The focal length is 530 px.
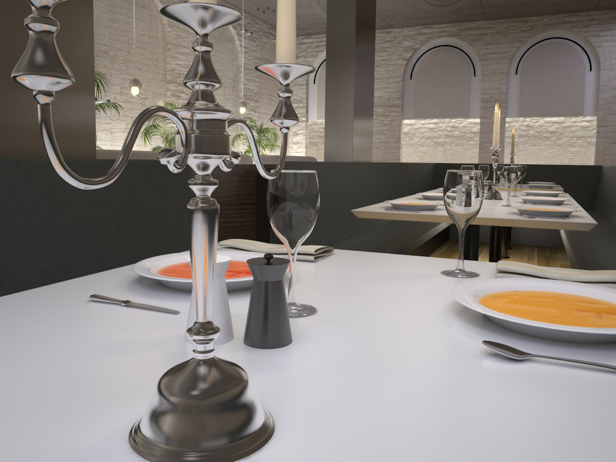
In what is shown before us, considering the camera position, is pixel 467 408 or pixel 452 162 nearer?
pixel 467 408

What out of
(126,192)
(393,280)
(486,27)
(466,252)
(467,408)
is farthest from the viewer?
(486,27)

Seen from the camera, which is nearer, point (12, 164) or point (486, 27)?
point (12, 164)

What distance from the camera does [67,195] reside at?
5.24ft

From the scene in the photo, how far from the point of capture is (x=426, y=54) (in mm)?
11355

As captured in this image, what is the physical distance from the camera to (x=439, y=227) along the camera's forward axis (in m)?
4.83

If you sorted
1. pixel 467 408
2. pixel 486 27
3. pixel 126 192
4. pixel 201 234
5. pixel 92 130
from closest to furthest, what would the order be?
pixel 201 234 → pixel 467 408 → pixel 126 192 → pixel 92 130 → pixel 486 27

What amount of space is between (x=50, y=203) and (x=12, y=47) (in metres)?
0.73

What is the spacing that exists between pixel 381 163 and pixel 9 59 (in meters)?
3.37

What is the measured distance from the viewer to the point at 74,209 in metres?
1.62

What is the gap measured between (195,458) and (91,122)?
208cm

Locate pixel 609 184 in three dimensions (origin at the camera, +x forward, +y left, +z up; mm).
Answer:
(5696, -3218, 259)

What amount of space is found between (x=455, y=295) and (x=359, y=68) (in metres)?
4.92

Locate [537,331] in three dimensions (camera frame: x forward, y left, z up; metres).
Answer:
(0.75, -0.32, -0.17)

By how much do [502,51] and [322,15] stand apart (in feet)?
12.0

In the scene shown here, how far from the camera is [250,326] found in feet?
2.32

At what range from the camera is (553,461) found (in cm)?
44

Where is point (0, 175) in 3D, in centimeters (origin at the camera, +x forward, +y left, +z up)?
(140, 81, 9)

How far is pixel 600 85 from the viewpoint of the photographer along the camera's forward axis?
10.0m

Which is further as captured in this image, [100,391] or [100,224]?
[100,224]

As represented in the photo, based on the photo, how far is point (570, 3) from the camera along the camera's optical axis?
9.50 metres

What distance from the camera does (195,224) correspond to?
1.50ft

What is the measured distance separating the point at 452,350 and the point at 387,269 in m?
0.52
